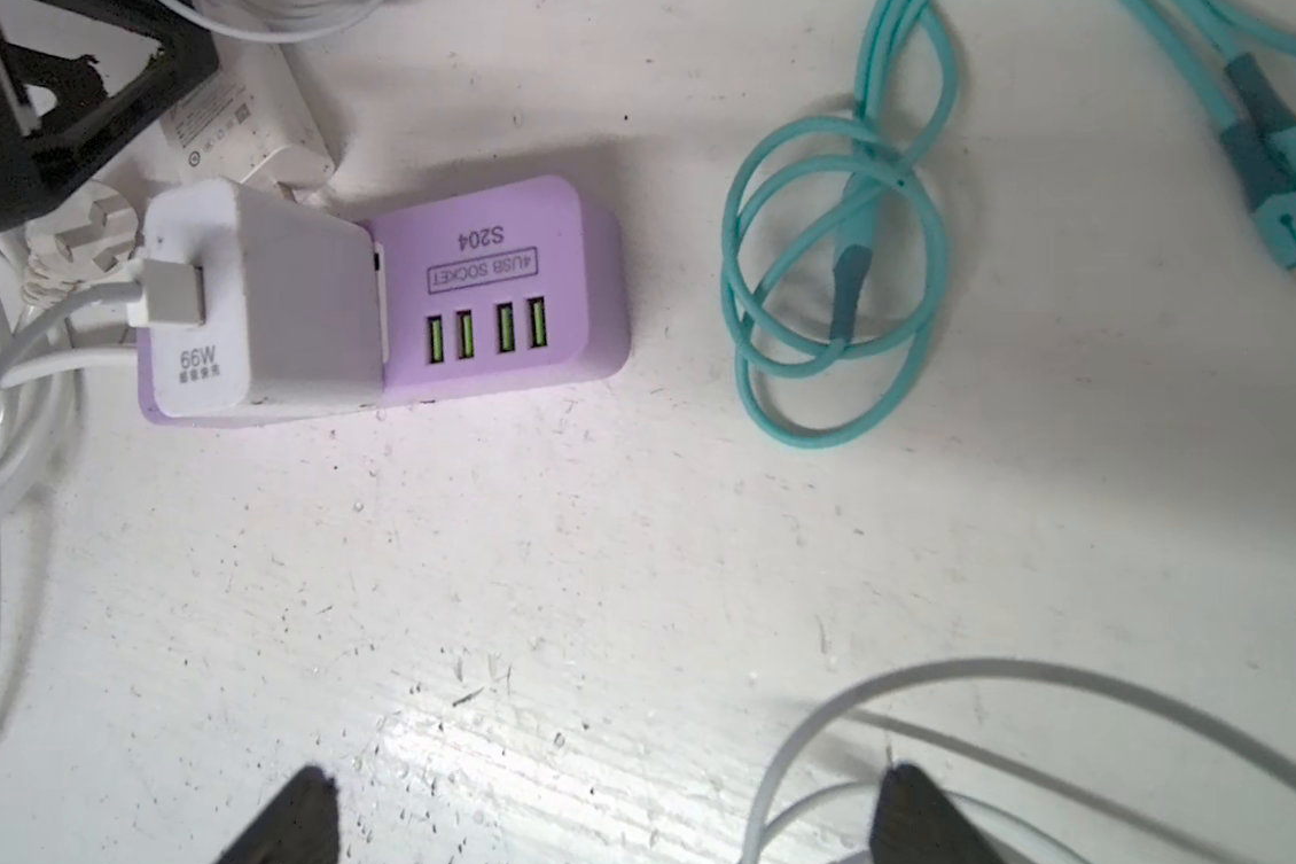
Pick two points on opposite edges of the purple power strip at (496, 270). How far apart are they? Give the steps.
Physical span ≈ 5.2 cm
Opposite edges: (487, 189), (510, 390)
Span in the image = √((510 − 487)² + (390 − 189)²) = 202 px
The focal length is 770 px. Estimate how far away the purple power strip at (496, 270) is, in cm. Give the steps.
Depth = focal length × physical span / span in the image = 770 × 5.2 / 202 = 19.8 cm
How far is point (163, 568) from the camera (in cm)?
28.2
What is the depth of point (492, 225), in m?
0.210
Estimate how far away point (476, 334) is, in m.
0.209
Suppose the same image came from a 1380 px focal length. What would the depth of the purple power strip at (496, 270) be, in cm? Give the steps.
Depth = focal length × physical span / span in the image = 1380 × 5.2 / 202 = 35.5 cm
